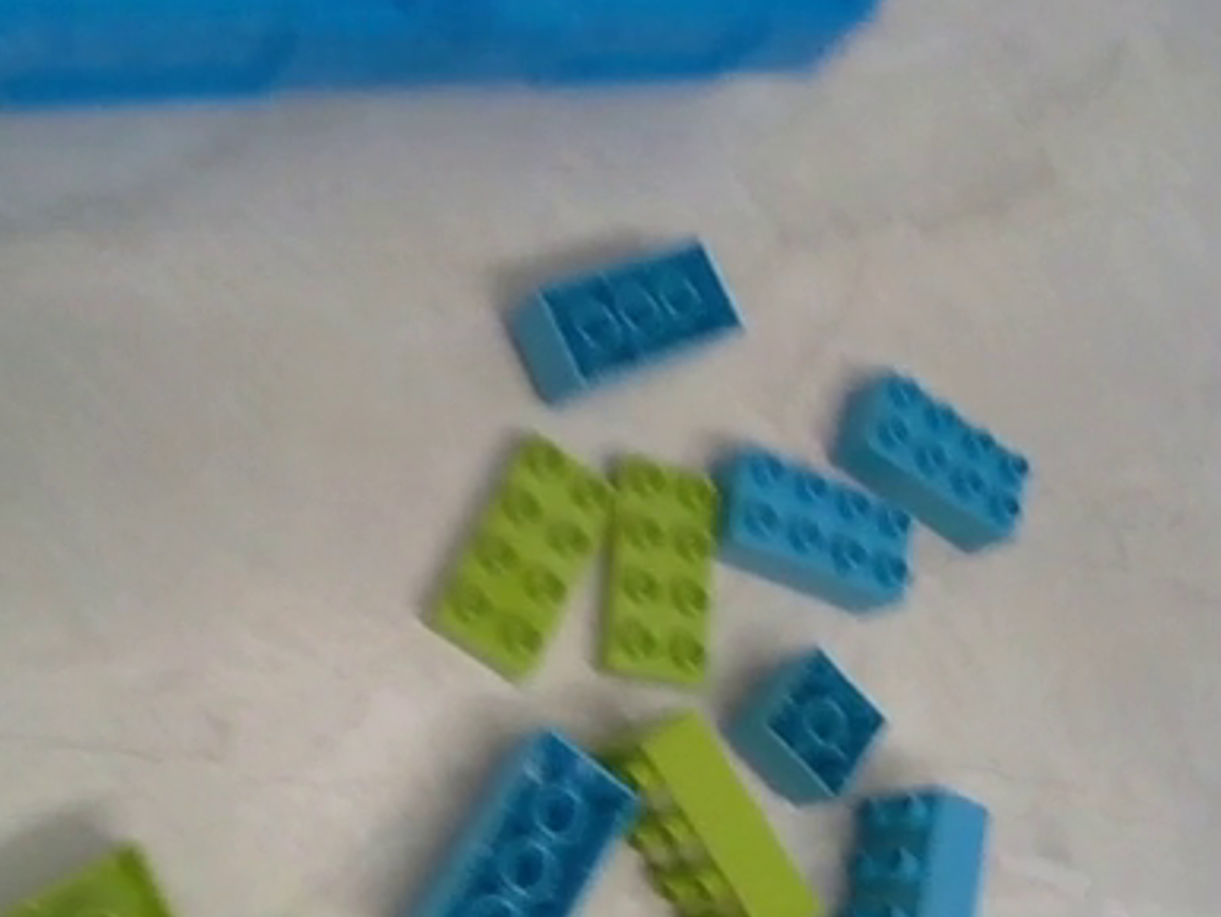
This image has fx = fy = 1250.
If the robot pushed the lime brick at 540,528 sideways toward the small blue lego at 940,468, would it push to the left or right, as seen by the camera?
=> right
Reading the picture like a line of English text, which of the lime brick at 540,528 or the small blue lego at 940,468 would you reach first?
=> the lime brick
